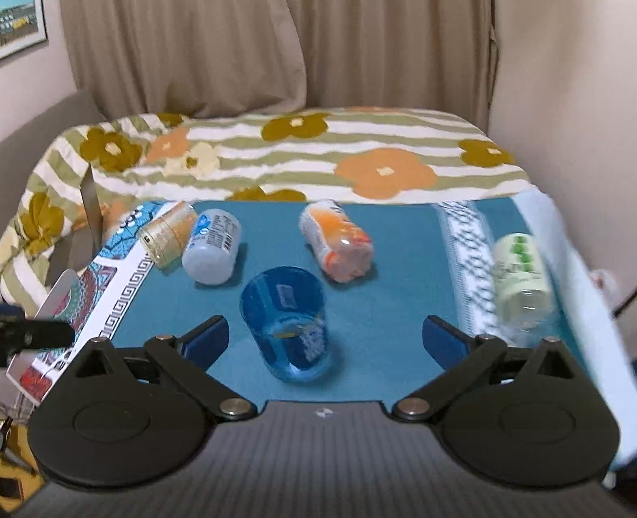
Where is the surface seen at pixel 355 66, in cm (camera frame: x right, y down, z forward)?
(16.9, -89.6, 120.2)

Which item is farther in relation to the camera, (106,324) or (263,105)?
(263,105)

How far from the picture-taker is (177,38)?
1096 mm

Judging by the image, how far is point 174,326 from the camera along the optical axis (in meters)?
0.31

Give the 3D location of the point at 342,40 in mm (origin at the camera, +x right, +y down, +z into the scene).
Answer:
(104, -990, 1111)

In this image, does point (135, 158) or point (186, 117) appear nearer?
point (135, 158)

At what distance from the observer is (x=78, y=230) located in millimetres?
789

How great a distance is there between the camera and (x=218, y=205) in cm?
47.5

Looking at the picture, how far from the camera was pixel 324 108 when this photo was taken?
125.2 cm

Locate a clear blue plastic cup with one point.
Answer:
[286,322]

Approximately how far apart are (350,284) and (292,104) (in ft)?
3.76

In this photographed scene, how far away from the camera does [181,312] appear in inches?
12.67

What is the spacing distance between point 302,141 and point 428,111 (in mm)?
652

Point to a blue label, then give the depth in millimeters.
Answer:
[212, 222], 335 millimeters

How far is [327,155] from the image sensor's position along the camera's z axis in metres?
0.92

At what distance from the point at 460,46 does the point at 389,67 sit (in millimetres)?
372

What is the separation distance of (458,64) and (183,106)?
1457mm

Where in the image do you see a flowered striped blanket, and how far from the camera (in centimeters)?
(359, 159), 89.2 centimeters

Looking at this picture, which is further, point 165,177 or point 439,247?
point 165,177

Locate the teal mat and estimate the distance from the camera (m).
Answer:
[400,273], 0.339 m

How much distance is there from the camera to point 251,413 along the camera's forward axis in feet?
0.19
